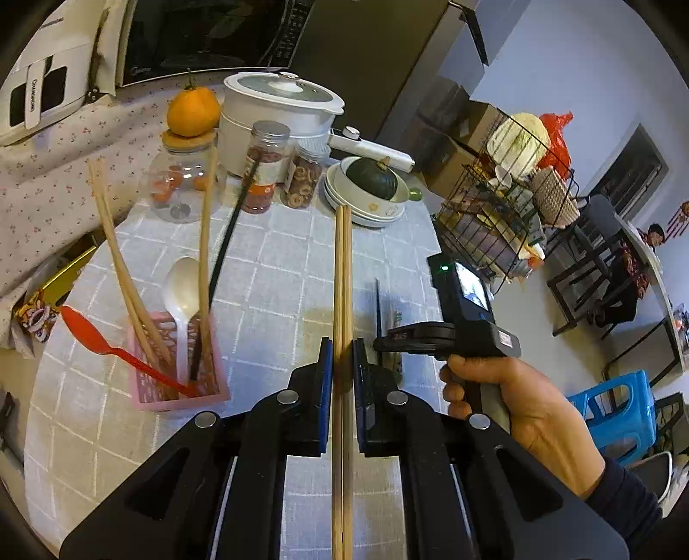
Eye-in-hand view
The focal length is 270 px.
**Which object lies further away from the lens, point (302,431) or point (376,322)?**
point (376,322)

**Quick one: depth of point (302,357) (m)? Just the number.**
0.309

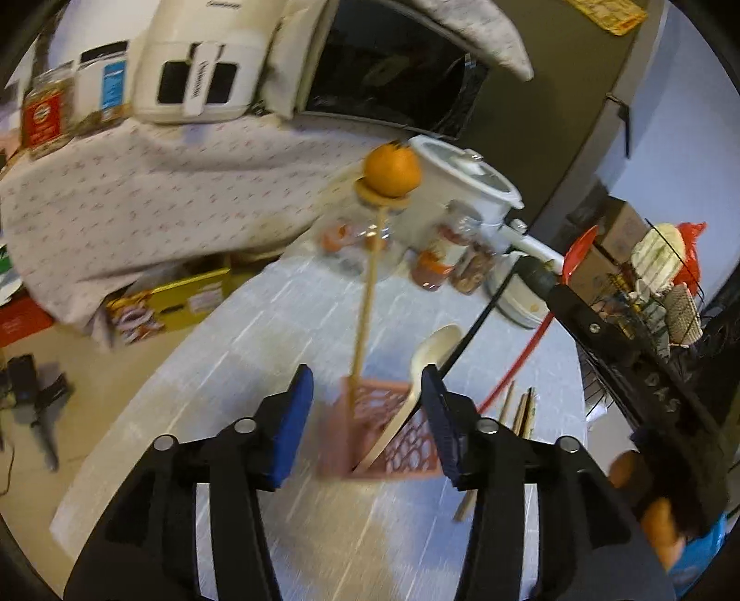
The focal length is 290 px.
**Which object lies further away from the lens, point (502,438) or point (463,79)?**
point (463,79)

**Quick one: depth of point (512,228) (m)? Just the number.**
0.532

